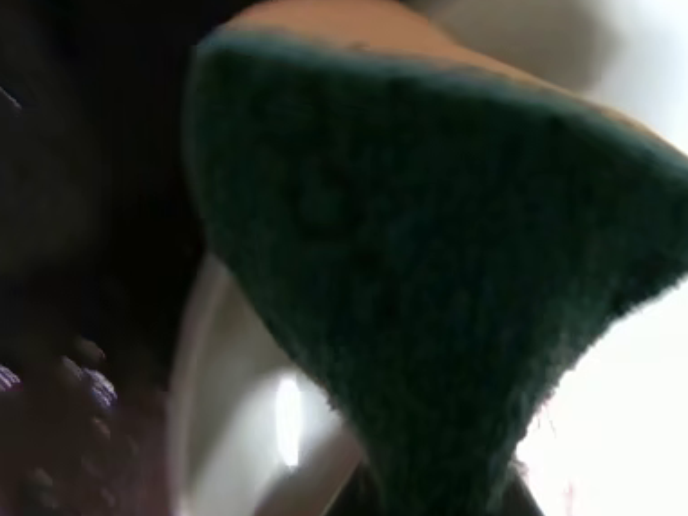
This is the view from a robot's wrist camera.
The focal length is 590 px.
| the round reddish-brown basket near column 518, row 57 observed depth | Round reddish-brown basket not visible |
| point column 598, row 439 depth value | 11.0 cm |
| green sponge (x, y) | column 446, row 273 |
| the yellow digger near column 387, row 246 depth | Not in the image |
